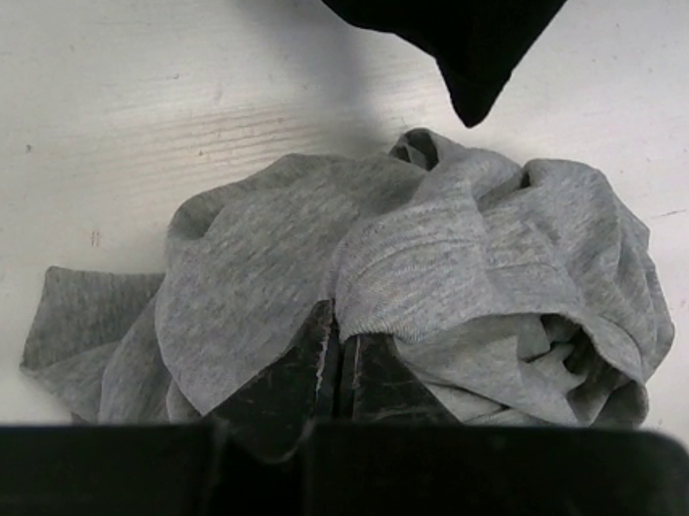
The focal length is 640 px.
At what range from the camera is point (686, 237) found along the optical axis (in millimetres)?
353

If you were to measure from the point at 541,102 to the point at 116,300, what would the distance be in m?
0.230

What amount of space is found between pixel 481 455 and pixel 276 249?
0.180 meters

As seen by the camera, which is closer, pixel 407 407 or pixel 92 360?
pixel 407 407

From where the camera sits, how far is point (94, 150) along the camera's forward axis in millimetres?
275

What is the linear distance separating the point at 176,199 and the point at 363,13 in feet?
0.384

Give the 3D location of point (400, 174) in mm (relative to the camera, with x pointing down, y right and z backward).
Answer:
(-31, 22, -239)

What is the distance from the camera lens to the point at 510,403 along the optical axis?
0.207 metres

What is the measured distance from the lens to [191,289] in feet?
0.683

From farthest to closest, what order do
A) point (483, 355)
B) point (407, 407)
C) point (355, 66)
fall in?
1. point (355, 66)
2. point (483, 355)
3. point (407, 407)

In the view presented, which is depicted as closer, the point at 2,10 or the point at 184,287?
the point at 184,287

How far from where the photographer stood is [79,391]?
0.854 ft

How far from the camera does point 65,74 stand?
0.890 feet

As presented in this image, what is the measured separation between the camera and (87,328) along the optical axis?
0.270 metres

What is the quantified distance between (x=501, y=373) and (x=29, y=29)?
9.21 inches

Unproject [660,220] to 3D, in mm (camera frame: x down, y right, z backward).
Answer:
(-21, 179, -348)

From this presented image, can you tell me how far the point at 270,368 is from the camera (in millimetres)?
103
